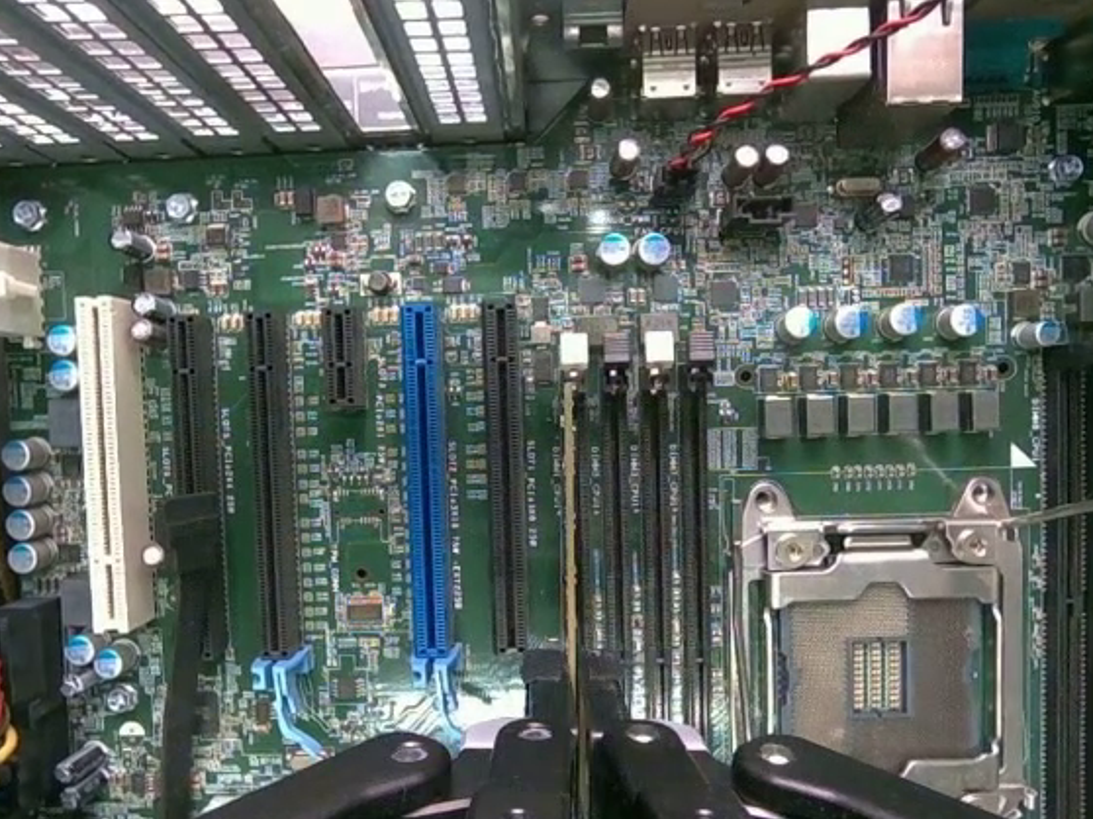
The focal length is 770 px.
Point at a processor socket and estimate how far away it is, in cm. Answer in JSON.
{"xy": [874, 645], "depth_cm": 20.2}
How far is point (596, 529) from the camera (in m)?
0.20
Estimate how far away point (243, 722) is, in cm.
21.2
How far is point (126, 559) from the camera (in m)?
0.20
